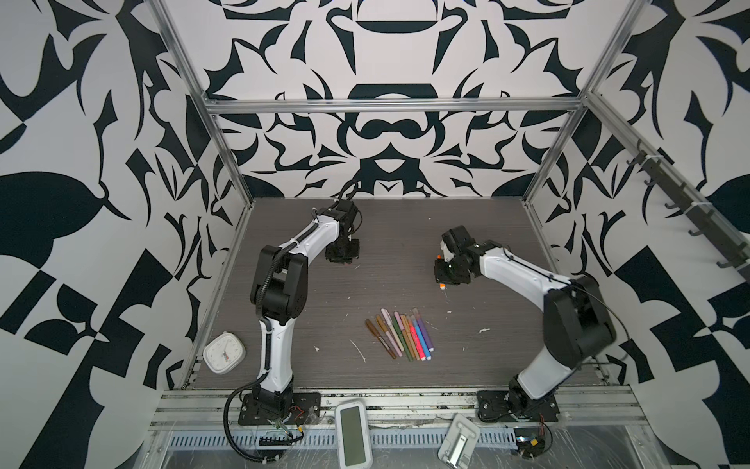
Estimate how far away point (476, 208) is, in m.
1.260
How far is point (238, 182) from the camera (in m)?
1.166
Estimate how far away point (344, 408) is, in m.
0.712
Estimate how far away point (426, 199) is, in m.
1.271
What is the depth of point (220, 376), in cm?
78.6
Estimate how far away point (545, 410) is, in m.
0.744
